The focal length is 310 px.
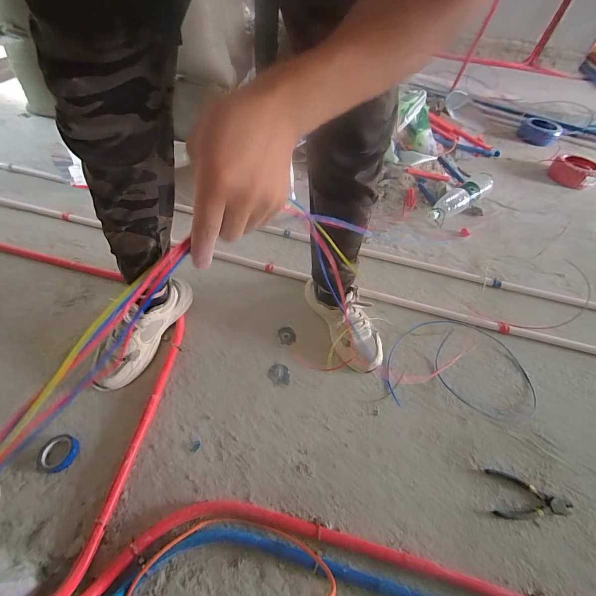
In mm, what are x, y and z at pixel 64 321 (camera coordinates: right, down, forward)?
(-613, 61, 800)

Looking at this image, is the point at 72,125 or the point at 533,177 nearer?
the point at 72,125

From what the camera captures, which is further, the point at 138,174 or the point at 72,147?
the point at 138,174

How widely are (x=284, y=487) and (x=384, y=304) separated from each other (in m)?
0.529

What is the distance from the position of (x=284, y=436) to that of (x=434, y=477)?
31.1cm

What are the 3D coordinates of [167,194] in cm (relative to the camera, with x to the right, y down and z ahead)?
(-23.5, -18.6, 54.9)

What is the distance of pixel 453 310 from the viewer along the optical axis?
0.888 metres

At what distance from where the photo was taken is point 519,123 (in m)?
1.757

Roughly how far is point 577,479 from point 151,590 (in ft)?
2.666

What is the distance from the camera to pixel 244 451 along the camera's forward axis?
0.608 meters

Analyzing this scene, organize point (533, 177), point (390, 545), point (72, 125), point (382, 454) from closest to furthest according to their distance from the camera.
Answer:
point (72, 125), point (390, 545), point (382, 454), point (533, 177)

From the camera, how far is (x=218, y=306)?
820 mm

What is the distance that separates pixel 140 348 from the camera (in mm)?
676

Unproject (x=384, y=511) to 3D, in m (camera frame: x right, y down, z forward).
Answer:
(0.161, 0.397, 0.568)

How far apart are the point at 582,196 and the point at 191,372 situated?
181.2 centimetres

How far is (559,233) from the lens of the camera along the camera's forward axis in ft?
3.956

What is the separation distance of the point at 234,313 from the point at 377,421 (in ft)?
1.446

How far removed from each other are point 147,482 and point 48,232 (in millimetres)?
873

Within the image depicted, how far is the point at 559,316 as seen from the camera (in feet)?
2.810

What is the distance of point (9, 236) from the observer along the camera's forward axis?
0.908 metres

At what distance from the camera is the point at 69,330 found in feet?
2.581

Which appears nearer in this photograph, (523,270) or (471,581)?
(471,581)

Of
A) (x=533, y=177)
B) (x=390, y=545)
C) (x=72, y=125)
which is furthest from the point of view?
(x=533, y=177)
